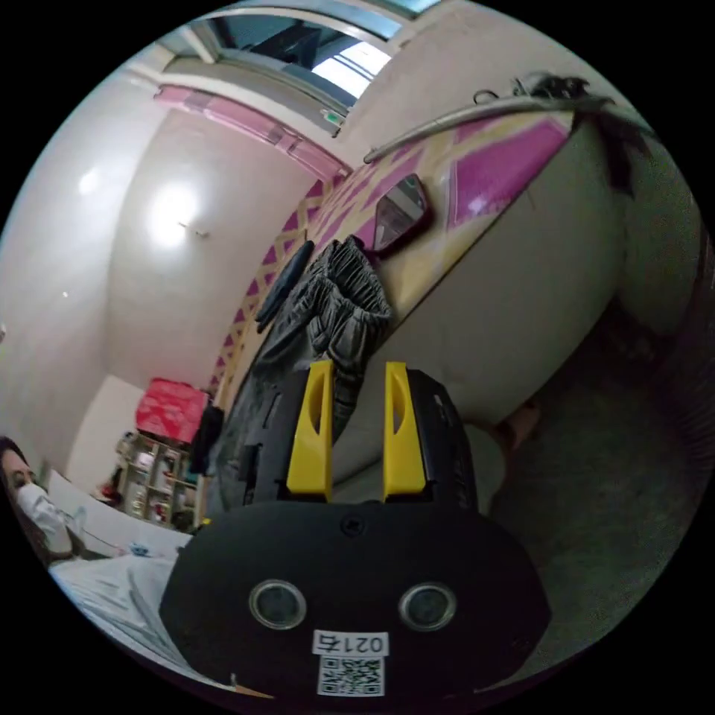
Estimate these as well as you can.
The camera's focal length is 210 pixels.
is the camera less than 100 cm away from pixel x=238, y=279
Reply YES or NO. NO
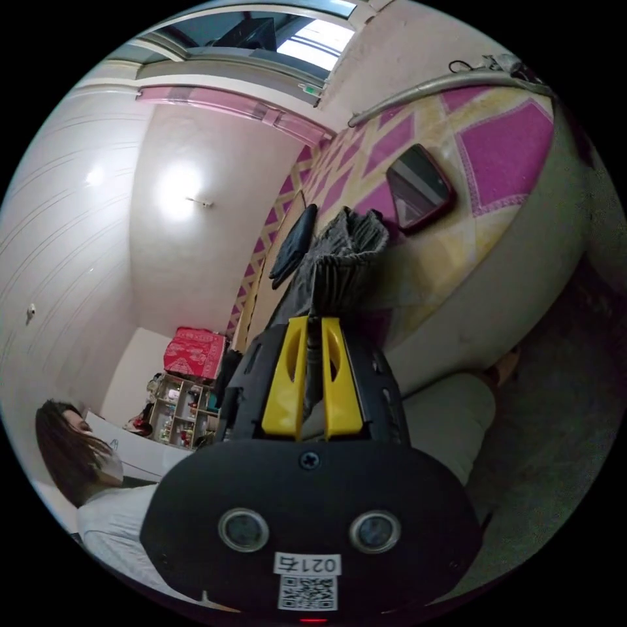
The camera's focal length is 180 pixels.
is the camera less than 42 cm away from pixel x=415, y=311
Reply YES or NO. YES
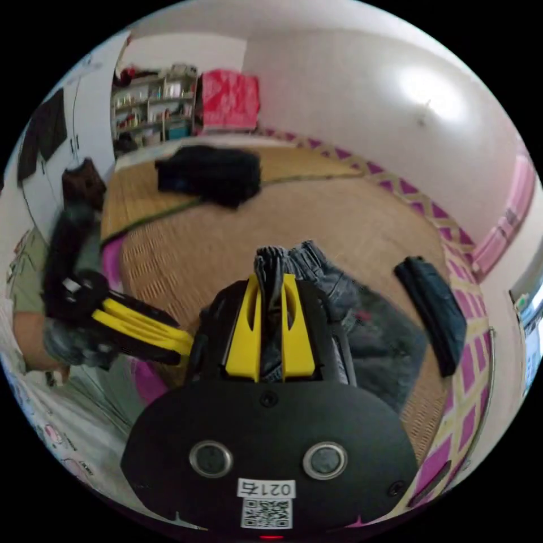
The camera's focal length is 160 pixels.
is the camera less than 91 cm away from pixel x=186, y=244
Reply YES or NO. YES
